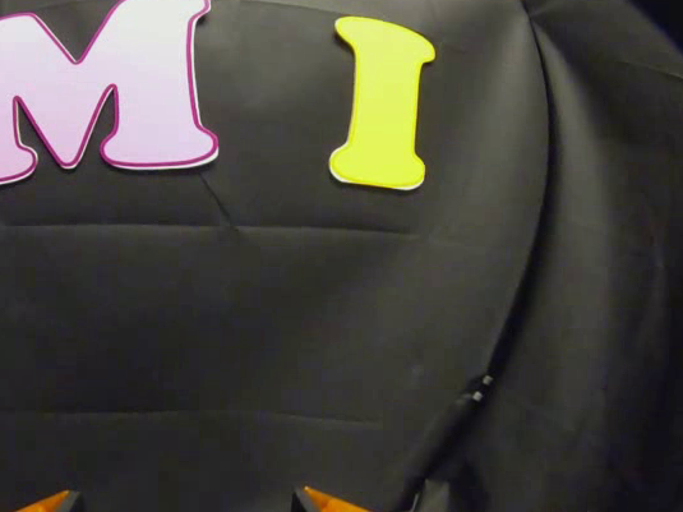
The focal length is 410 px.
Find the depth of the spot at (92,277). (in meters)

Approx. 0.503 m

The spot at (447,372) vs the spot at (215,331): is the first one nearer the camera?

No

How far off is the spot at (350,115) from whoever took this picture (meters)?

Approx. 0.588 m

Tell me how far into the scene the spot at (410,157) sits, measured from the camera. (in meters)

Approx. 0.634 m

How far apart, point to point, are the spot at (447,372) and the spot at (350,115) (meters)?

Approx. 0.556 m

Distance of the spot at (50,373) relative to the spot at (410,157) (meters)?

Approx. 0.702 m

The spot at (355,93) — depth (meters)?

Approx. 0.583 m

